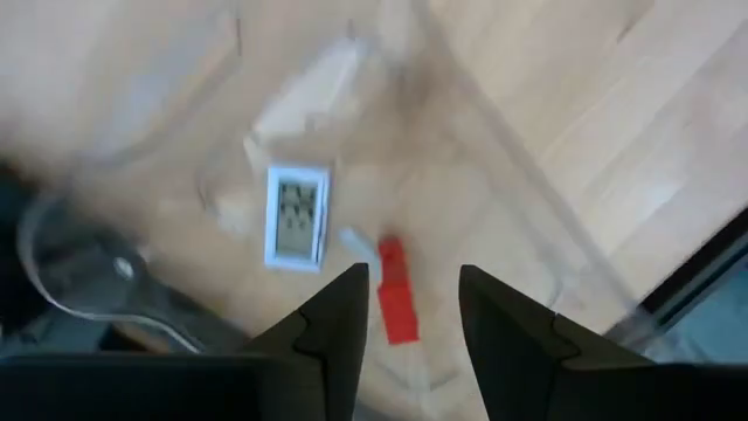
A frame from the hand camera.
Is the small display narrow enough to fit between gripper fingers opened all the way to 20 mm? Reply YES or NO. NO
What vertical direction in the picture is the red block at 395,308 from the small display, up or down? Down
